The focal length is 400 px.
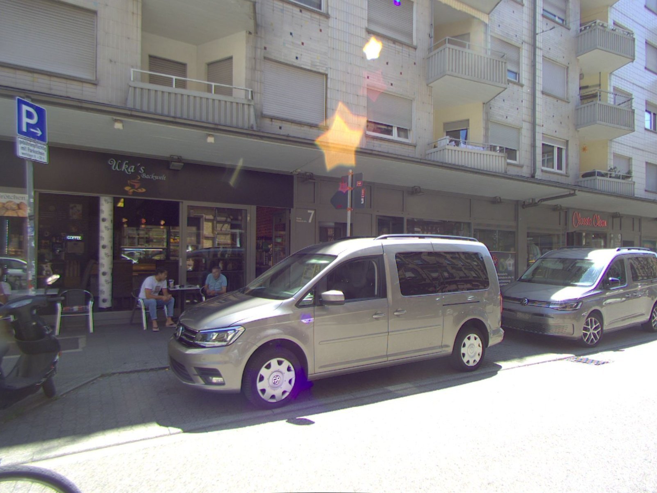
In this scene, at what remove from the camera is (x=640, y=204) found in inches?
674

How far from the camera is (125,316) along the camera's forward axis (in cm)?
821

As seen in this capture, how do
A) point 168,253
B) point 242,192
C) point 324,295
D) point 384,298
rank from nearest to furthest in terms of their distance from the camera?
point 324,295
point 384,298
point 242,192
point 168,253

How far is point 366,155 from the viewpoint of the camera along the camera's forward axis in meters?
9.20

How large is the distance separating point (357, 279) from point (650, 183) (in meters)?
20.8

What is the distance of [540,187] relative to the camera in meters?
13.1

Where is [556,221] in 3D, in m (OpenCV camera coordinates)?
(9.16, -0.98, 16.34)

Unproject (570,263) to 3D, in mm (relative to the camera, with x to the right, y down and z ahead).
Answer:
(5487, 380, 9243)

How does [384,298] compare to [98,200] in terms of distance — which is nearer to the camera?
[384,298]

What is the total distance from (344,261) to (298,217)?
5417mm

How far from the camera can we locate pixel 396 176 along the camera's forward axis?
1125 centimetres

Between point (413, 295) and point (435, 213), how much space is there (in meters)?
8.13

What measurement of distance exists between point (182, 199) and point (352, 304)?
18.8 feet

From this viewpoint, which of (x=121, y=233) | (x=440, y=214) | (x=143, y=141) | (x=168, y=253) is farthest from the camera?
(x=440, y=214)

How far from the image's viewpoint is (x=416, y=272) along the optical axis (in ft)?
17.1

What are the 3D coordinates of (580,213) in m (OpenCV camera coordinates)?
(10.45, -1.30, 16.87)

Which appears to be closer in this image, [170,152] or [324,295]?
[324,295]

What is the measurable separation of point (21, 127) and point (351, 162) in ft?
21.3

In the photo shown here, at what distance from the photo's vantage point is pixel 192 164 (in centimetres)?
864

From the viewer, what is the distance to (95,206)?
12.4m

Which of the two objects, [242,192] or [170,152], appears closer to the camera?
[170,152]

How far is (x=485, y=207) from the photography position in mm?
14066

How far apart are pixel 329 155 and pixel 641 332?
7685mm
